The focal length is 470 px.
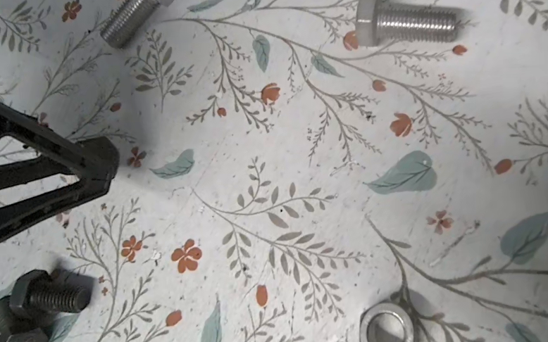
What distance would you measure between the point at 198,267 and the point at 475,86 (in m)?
0.166

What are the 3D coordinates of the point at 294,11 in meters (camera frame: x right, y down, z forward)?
(0.013, -0.088, 0.277)

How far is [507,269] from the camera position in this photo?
195 millimetres

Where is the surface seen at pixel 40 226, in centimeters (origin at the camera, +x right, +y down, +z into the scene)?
(-13.5, 3.0, 30.8)

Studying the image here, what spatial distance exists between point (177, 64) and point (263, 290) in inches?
5.59

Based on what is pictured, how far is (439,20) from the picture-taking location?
223 mm

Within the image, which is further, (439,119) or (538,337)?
(439,119)

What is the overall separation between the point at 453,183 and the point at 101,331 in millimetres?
196

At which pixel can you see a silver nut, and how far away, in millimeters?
(387,335), 203 millimeters

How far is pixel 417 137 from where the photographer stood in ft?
0.743

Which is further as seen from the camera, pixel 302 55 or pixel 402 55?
pixel 302 55

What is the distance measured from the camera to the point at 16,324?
0.272m

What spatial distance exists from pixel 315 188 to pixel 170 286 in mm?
90

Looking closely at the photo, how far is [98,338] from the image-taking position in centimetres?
27.0

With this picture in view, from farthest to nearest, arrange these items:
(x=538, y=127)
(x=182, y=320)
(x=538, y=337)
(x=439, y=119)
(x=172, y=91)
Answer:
1. (x=172, y=91)
2. (x=182, y=320)
3. (x=439, y=119)
4. (x=538, y=127)
5. (x=538, y=337)

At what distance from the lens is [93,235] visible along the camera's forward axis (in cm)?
29.0

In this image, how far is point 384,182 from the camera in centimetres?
22.7

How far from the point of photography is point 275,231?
245mm
